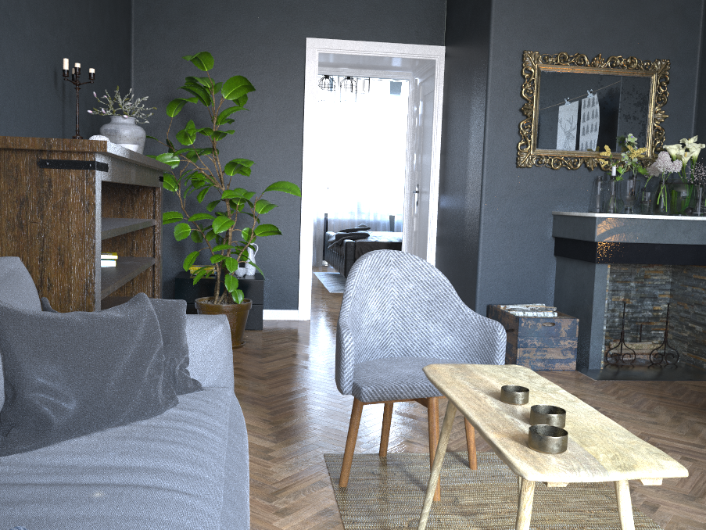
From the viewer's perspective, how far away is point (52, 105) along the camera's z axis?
330cm

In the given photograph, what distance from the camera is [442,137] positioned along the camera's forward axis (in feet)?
18.7

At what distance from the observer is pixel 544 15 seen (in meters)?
4.65

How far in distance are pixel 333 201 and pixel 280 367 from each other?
636 centimetres

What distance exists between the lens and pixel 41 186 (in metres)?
2.34

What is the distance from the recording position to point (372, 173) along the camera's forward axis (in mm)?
10289

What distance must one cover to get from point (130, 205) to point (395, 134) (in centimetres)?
710

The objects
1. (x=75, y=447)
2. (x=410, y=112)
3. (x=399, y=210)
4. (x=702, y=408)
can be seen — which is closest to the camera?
(x=75, y=447)

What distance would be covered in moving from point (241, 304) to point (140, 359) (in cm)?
273

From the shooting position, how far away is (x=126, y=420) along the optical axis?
1.68 metres

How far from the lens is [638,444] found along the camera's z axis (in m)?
1.35

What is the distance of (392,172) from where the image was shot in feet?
35.4

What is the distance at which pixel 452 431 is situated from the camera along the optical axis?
3.07 m

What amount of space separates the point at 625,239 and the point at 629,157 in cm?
84

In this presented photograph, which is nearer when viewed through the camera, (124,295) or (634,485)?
(634,485)

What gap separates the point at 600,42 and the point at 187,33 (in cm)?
306

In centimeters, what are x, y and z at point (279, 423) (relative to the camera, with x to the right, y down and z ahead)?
(-33, 70, 307)

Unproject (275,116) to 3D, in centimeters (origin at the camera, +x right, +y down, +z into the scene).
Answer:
(-62, -119, 557)

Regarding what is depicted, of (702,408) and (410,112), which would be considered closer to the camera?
(702,408)

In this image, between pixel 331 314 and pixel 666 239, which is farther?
pixel 331 314

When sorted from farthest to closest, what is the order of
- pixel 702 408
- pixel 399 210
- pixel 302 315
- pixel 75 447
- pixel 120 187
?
1. pixel 399 210
2. pixel 302 315
3. pixel 120 187
4. pixel 702 408
5. pixel 75 447

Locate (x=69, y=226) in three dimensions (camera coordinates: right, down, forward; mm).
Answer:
(-976, -133, 2367)

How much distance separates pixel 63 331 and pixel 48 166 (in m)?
0.95
